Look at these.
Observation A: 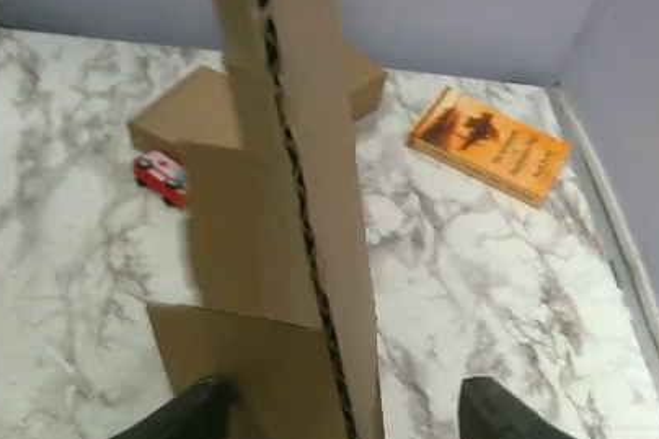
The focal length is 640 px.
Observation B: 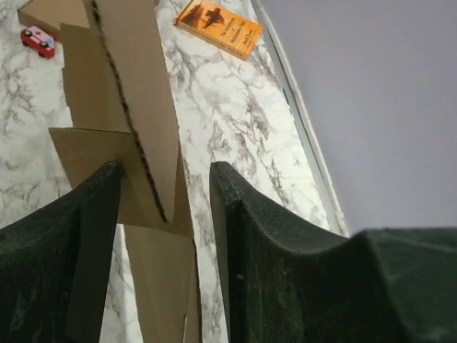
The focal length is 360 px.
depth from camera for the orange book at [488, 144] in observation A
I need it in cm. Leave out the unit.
75.9
